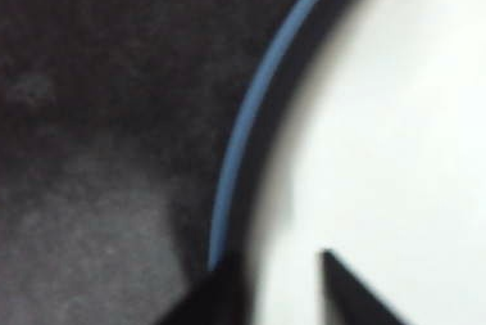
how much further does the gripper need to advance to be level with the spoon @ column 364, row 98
no spoon visible
